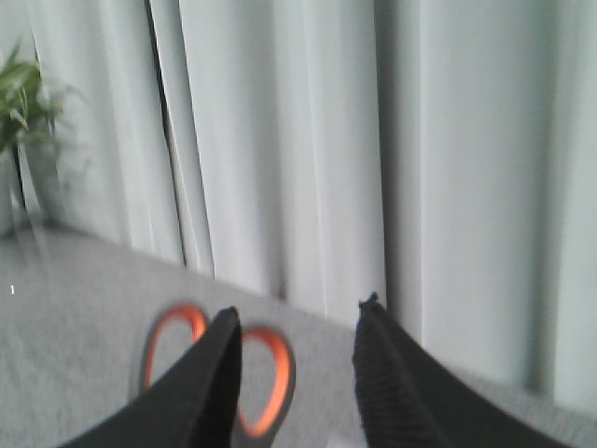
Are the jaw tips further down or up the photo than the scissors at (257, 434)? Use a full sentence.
In the photo, the jaw tips appear further up.

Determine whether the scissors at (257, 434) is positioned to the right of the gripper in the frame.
Nope.

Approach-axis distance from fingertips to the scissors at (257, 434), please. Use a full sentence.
The forward distance from the fingertips along the gripper's pointing direction to the scissors at (257, 434) is 0.049 m.

